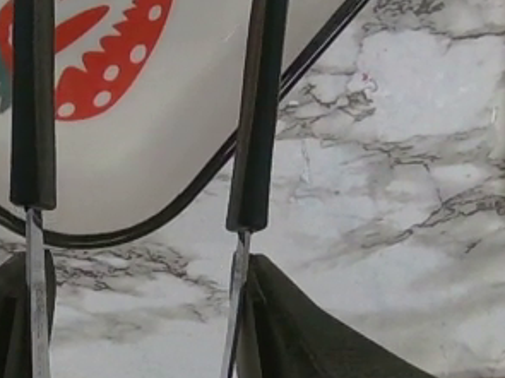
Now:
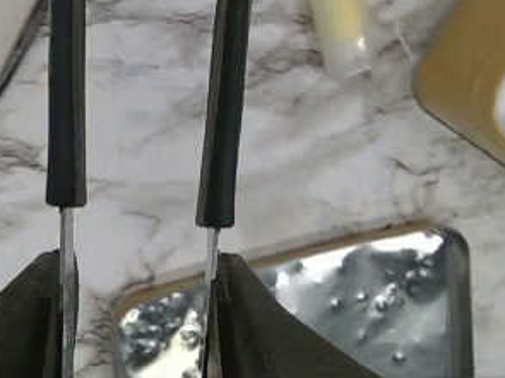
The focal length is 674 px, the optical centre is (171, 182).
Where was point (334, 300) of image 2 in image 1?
out of view
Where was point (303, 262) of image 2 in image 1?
out of view
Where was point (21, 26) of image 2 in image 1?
[217, 143]
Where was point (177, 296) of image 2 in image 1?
out of view
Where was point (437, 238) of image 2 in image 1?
out of view
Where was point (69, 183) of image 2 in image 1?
moved
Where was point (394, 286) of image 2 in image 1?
out of view
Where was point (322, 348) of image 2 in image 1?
on the gripper
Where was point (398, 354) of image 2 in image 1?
out of view
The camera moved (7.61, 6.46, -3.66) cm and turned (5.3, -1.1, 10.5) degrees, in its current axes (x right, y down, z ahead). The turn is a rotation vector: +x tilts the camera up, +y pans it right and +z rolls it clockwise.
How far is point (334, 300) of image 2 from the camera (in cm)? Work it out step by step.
Match in image 1: out of view, so can't triangulate
Depth by eye: about 34.1 cm
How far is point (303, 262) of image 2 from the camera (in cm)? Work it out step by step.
Match in image 1: out of view, so can't triangulate
Depth by eye: about 33.0 cm
